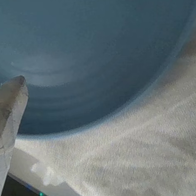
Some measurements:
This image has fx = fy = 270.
Can you tell me whether the spot at pixel column 26, row 187 or the spot at pixel column 150, row 102 is closer to the camera?

The spot at pixel column 150, row 102, I think.

Camera-to-plate seen at column 46, row 23 range?

Around 165 millimetres.

So is the spot at pixel column 156, row 160 further from the camera than 200 millimetres, would you say?

no

